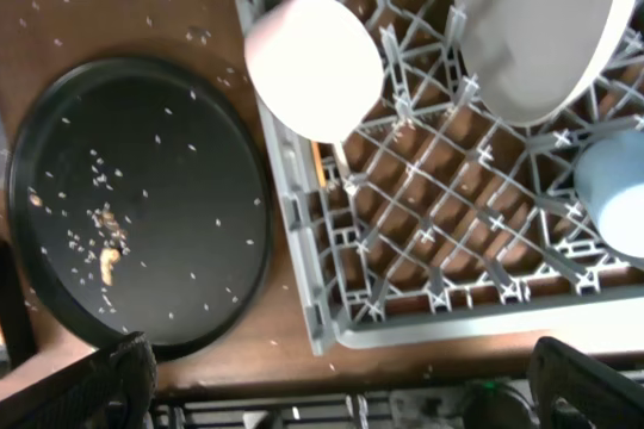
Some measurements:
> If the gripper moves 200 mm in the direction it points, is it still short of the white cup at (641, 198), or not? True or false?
False
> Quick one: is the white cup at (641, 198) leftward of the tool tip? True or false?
False
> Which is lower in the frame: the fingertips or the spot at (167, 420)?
The spot at (167, 420)
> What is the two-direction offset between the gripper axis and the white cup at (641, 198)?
Right 204 mm, then down 27 mm
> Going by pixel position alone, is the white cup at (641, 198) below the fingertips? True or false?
False
